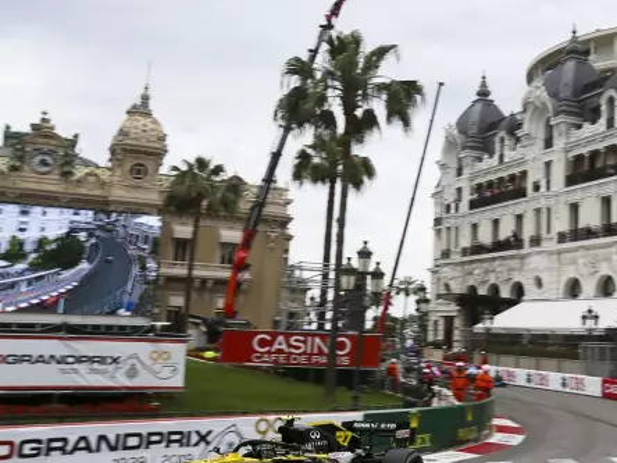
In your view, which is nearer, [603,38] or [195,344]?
[195,344]

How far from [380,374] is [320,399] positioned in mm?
4915

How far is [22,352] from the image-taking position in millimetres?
15514

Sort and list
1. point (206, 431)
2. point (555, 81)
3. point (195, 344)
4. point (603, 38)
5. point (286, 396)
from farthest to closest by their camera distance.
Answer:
point (603, 38) > point (555, 81) > point (195, 344) > point (286, 396) > point (206, 431)

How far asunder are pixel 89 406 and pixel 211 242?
3471 centimetres

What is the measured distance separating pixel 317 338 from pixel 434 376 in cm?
515

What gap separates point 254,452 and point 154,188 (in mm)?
42063

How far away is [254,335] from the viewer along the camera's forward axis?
23995 millimetres

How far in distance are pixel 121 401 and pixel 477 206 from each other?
134 feet

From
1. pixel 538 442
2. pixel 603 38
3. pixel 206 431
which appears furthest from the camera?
pixel 603 38

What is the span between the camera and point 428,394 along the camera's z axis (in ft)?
64.0

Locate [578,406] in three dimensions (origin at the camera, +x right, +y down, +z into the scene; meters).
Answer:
(10.70, 6.93, 27.84)

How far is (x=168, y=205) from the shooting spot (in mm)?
40408

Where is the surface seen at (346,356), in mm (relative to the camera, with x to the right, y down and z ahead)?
(1323, 4324, 24433)

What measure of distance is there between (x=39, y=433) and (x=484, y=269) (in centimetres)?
4295

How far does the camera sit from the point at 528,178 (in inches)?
1897

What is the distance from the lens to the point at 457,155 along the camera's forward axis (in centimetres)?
5823

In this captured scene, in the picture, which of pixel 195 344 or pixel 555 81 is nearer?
pixel 195 344

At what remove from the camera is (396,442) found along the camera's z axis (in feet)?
39.8

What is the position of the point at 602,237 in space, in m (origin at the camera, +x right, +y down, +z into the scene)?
(16.96, 0.32, 40.52)

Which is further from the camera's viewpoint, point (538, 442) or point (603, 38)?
point (603, 38)

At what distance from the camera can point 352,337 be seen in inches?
964

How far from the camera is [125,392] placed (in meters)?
16.8
